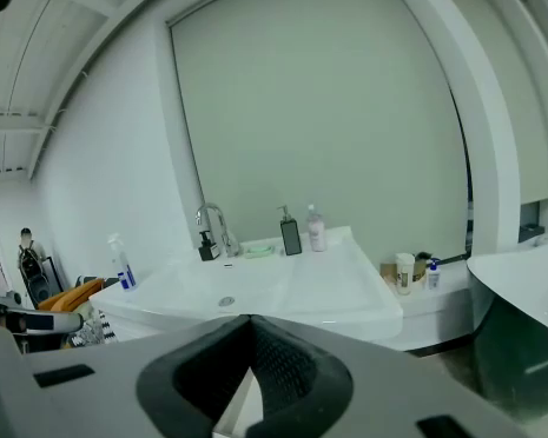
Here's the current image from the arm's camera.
**Which of the two, point 378,93 or point 113,98, is further from the camera? Tell me briefly.**
Of point 378,93 and point 113,98, the more distant from the viewpoint is point 113,98.

**What's the distance between point 378,93 and point 367,181? Tell me briefly.**
The distance of point 378,93 from point 367,181 is about 471 mm.

**Point 367,181 or point 242,233: which one is farther away from the camera? Tell me briefly.**
As for point 367,181 and point 242,233, the farther away is point 242,233.

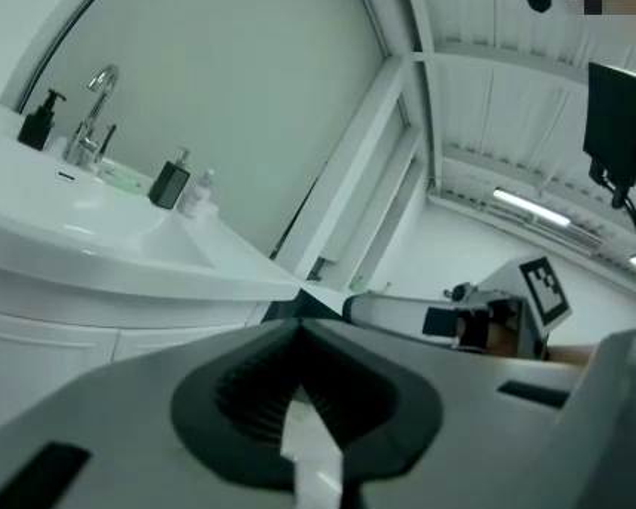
**Which of the two, point 223,120 or point 405,147, is further from the camera? Tell me briefly.**
Of point 223,120 and point 405,147, the more distant from the viewpoint is point 405,147.

**What's the distance between point 491,254 and point 223,120? Tell me briefly.**
The distance of point 491,254 from point 223,120 is about 4643 mm.

**Point 497,158 or point 444,28: which one is farther away from the camera? Tell me briefly.**
As for point 497,158 and point 444,28, the farther away is point 497,158.

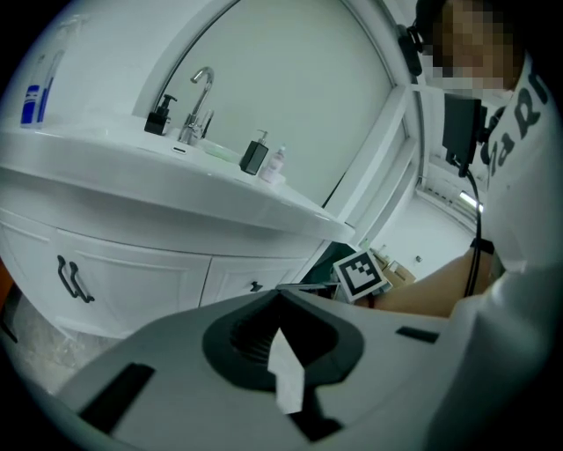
**Which of the two, point 388,137 or point 185,149, is further from the camera? Tell me briefly.**
Of point 388,137 and point 185,149, the more distant from the viewpoint is point 388,137.

**What's the distance between point 288,251 and point 325,146? Tell me briefly.**
The distance of point 288,251 from point 325,146 is about 1063 mm.

**Point 288,251 or point 230,132: which one is farther away from the camera? Tell me briefly.**
As for point 288,251 and point 230,132, the farther away is point 230,132.

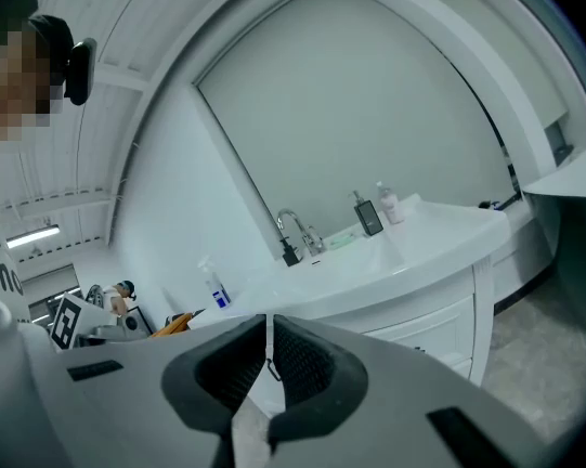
**Which of the two, point 244,85 or point 299,263, is further from the camera? Tell me briefly.**
Of point 244,85 and point 299,263, the more distant from the viewpoint is point 244,85.

**What's the distance between point 160,257 and point 244,85? Tell me briefly.**
The distance of point 160,257 from point 244,85 is about 1884 mm.

**Point 329,248 or point 160,257: which one is farther away from the camera? Tell me briefly.**
As for point 329,248 and point 160,257, the farther away is point 160,257.

